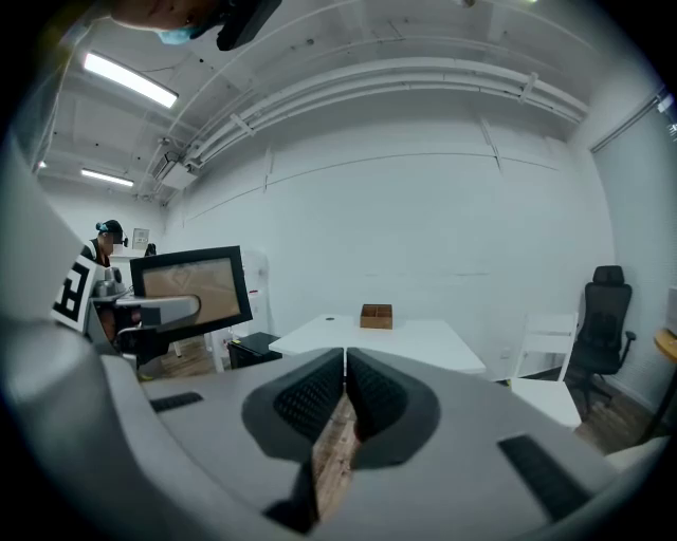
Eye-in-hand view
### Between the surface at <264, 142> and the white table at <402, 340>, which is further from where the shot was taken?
surface at <264, 142>

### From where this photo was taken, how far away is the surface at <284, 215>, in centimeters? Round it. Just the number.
167

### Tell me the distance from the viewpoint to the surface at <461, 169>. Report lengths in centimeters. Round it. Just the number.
108

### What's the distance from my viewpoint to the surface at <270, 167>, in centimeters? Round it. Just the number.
179

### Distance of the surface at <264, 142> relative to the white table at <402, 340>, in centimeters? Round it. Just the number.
295

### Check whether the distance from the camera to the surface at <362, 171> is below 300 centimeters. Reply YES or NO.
YES

